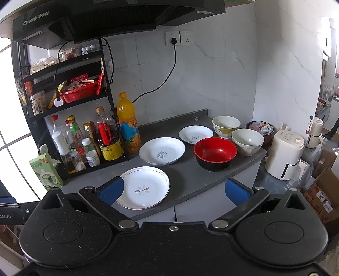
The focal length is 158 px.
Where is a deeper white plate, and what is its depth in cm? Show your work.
Pixel: (162, 150)
Edges: (139, 151), (184, 151)
Apparent span = 184 - 139 = 45 px
Actual span ~ 19.9 cm
Distance = focal length * actual span / apparent span = 158 * 19.9 / 45 = 69.9 cm
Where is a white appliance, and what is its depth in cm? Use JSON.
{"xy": [284, 154], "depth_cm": 68.2}
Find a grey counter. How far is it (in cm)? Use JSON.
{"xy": [190, 180], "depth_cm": 55.6}
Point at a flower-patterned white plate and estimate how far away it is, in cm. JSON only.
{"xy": [145, 187], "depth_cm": 53.3}
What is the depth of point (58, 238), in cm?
3.7
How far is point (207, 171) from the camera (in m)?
0.58
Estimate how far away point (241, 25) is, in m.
0.79
